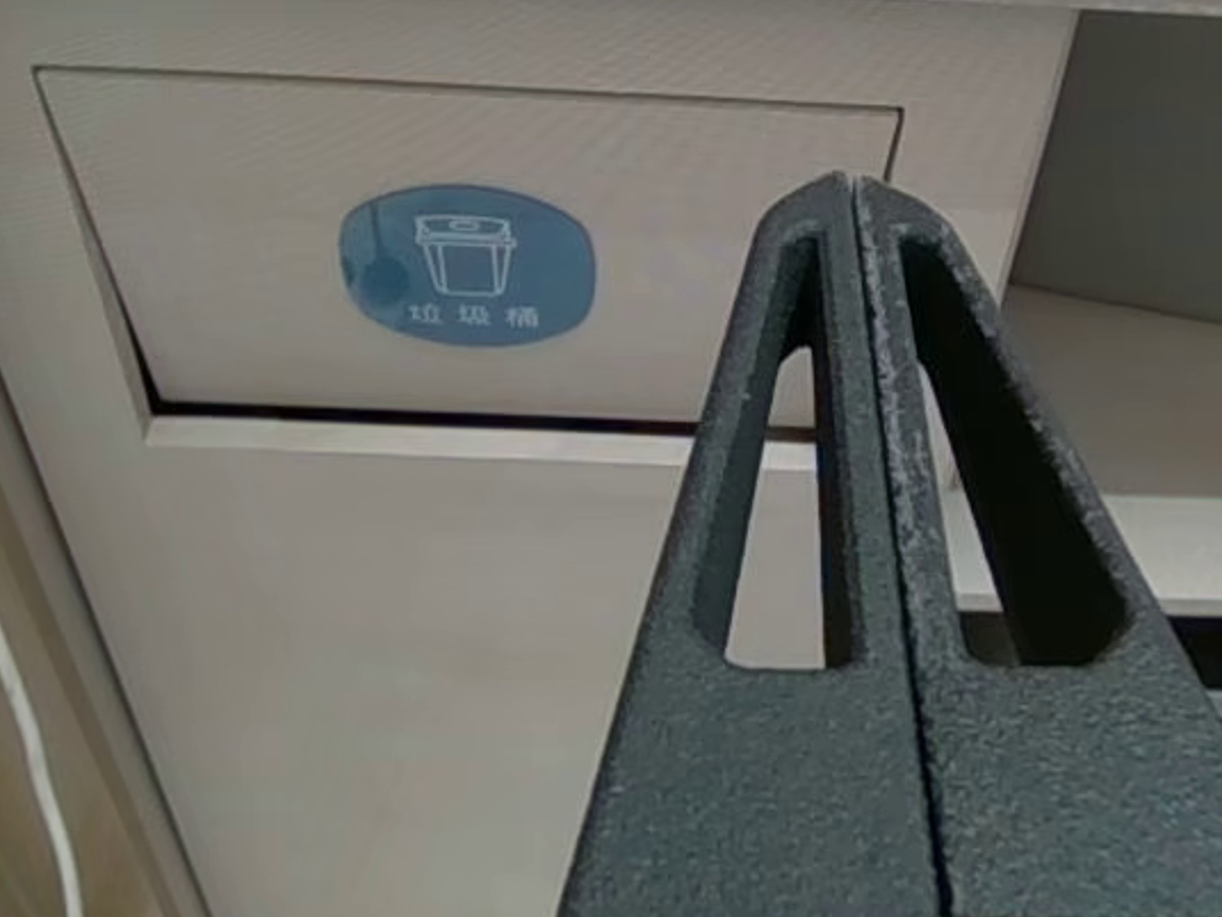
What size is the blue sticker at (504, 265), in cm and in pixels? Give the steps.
Physical size: about 10.3 cm
Endpoints: (343, 265), (596, 265)
Size in pixels = 596 - 343 = 253 px
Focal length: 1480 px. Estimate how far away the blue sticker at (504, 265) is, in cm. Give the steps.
Distance from the camera = focal length * physical size / size in pixels = 1480 * 10.3 / 253 = 60.3 cm
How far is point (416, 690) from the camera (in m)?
0.82
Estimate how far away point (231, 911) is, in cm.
101.9
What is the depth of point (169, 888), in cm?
94.0
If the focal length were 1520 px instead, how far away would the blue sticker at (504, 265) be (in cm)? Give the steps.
Distance from the camera = focal length * physical size / size in pixels = 1520 * 10.3 / 253 = 61.9 cm
